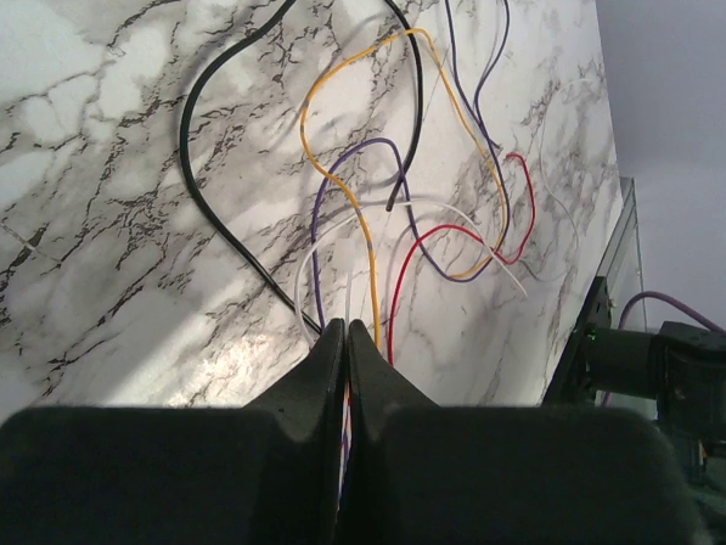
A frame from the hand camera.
Compare the depth of the point at (x=85, y=305) and the point at (x=521, y=380). Which is farther? Reply in plain English.

The point at (x=521, y=380) lies farther out.

How far is the point at (x=66, y=281) from where the picture was taken? (Unit: metres) Reply in plain English.

Around 0.126 m.

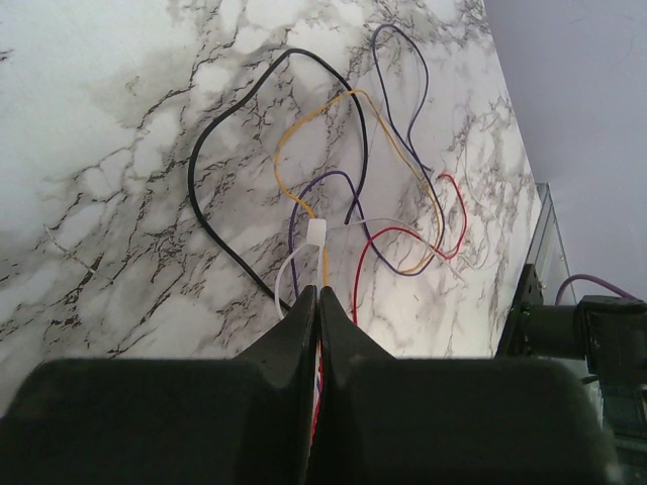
Compare the depth of the point at (x=448, y=163) and the point at (x=205, y=175). Which is farther? Reply in plain English.

The point at (x=448, y=163) lies farther out.

How far is the point at (x=313, y=77) from where the picture was taken? (Unit: metres) Reply in plain English.

Around 0.248 m.

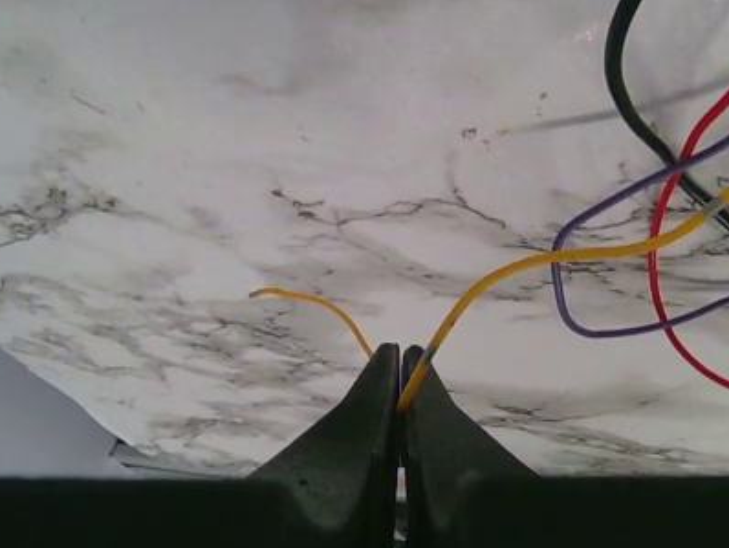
Compare the depth of the point at (x=709, y=116) and the point at (x=684, y=440). Which is farther? Reply in plain English.

The point at (x=684, y=440) lies farther out.

How far is the point at (x=550, y=2) from where the picture was taken? (Unit: metres) Reply in plain English.

Around 0.127 m.

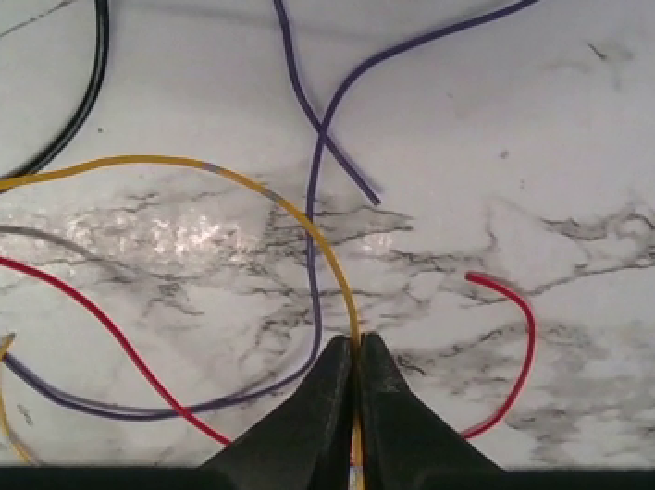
Compare the depth of the point at (x=32, y=224) and the point at (x=578, y=381). Which is farther? Reply in plain English.

The point at (x=578, y=381) lies farther out.

How far is the point at (x=654, y=317) from where the picture was taken? (Unit: metres) Reply in plain English.

Around 0.234 m.

